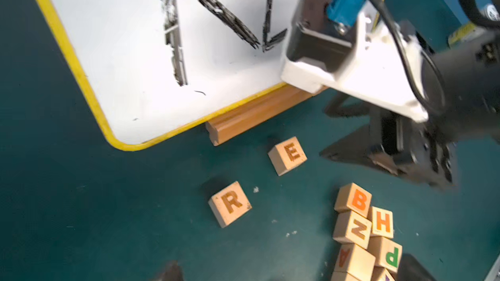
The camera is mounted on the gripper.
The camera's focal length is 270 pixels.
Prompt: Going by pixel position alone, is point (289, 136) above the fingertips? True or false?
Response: true

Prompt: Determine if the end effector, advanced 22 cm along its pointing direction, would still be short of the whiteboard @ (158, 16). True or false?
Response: false

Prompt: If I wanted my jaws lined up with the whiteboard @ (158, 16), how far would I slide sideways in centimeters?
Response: left: 8.7 cm

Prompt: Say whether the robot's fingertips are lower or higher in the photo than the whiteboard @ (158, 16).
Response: lower

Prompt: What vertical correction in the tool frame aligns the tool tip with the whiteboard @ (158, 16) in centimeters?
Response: up: 5.6 cm

